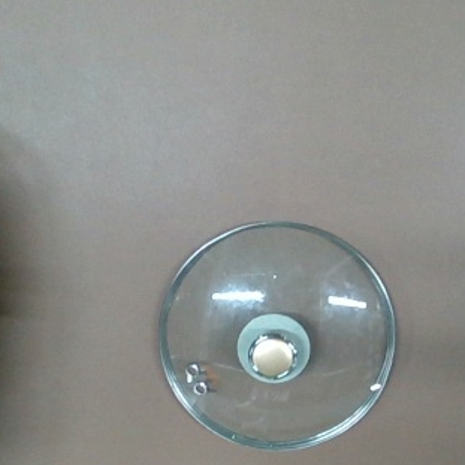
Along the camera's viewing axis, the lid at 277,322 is 56.7 centimetres out.
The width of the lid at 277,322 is 24.2 centimetres.
